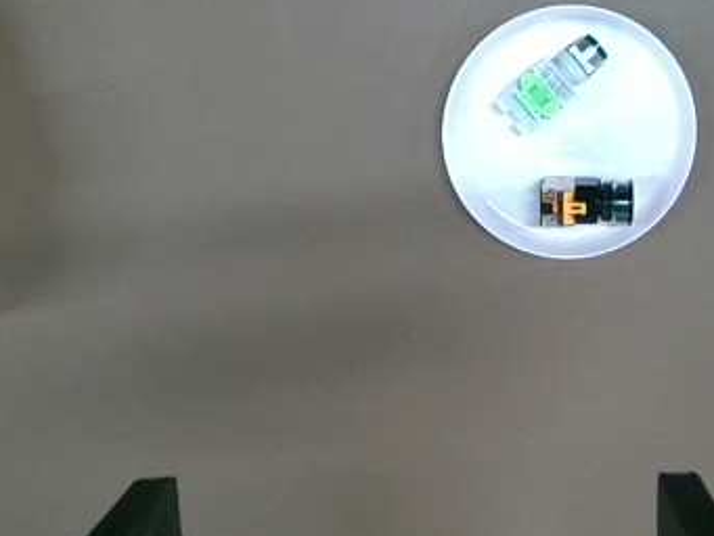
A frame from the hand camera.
Q: From where this photo was taken, how far away is the point at (476, 179), in cm?
A: ~59.7 centimetres
Q: Estimate how far from the lens the point at (480, 237) is. Give it in cm.
A: ~61.2 centimetres
Q: What's the distance from my viewpoint to the point at (601, 455), in cm?
A: ~63.9 centimetres
